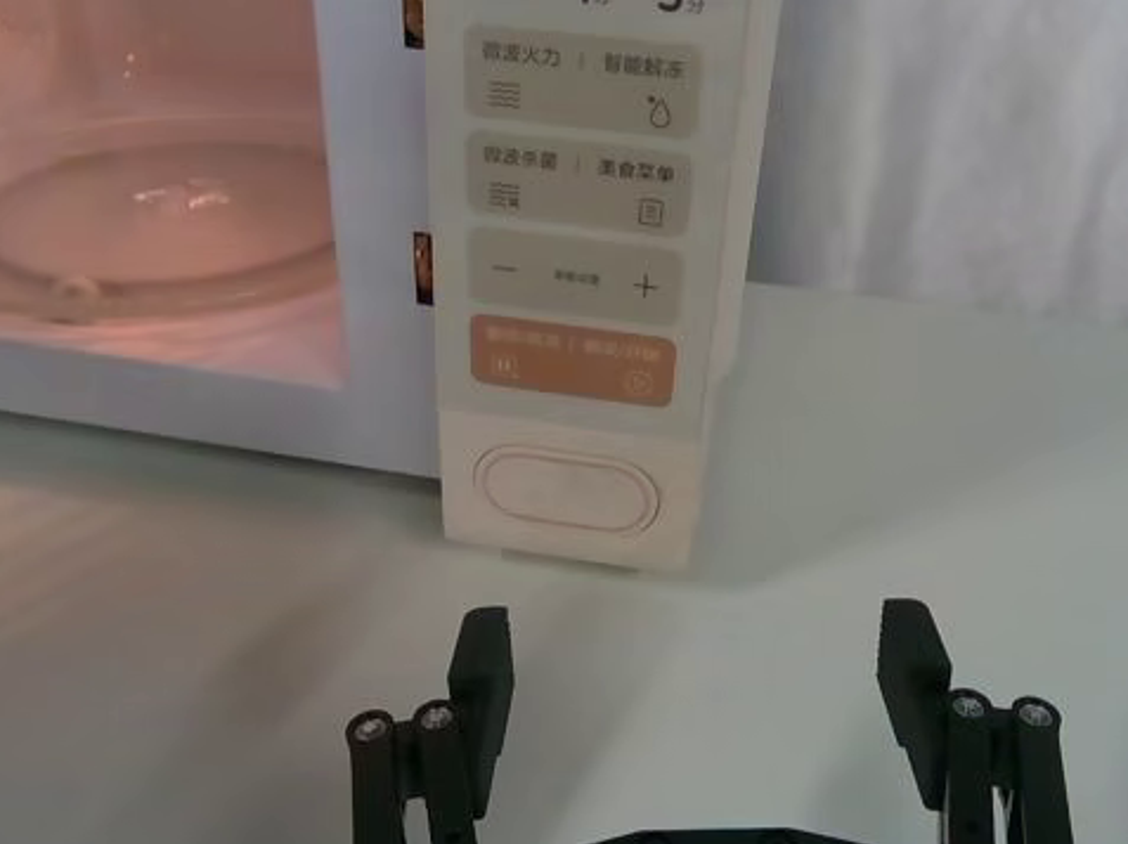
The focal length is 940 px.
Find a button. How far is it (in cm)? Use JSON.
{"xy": [549, 488], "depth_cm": 28.4}
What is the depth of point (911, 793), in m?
0.25
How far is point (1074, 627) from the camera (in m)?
0.31
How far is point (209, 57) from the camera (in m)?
0.54
